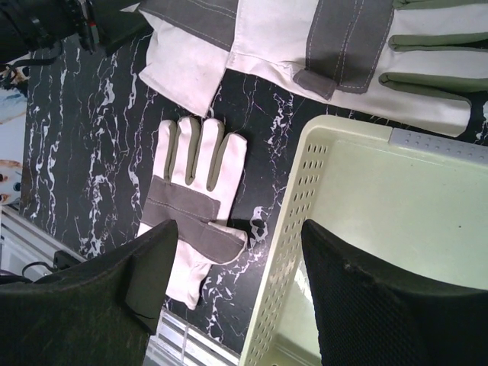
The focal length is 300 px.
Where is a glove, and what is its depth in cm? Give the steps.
Position in the image: (199, 167)
Edges: (180, 300), (215, 119)
Apparent size = √((215 - 180)² + (300 - 119)²) = 184 px
True size ≈ 25.3 cm
Distance from the camera = focal length × true size / apparent size = 300 × 25.3 / 184 = 41.2 cm
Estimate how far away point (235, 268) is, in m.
0.384
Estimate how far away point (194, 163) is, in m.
0.393
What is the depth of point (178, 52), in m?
0.380
